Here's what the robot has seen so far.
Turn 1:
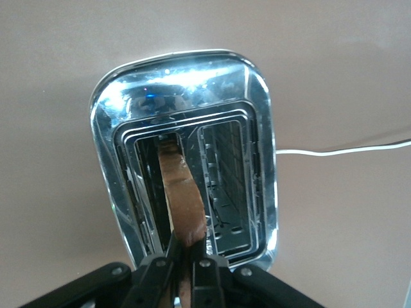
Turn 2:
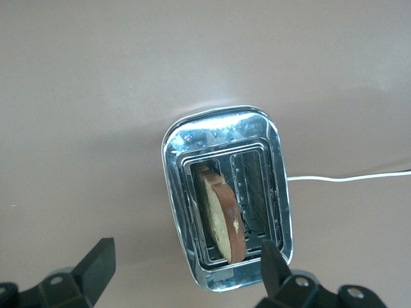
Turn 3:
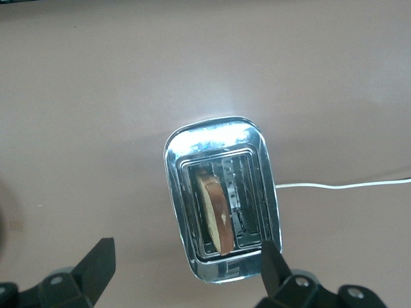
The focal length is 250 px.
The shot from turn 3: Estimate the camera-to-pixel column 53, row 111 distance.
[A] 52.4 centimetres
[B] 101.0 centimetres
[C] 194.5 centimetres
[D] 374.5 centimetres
A
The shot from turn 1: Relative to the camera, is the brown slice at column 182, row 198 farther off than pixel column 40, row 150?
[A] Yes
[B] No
B
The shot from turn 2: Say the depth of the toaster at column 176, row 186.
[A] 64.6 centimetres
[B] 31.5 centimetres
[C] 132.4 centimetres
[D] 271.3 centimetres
B
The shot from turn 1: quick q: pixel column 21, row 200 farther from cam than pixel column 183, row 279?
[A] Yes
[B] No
A
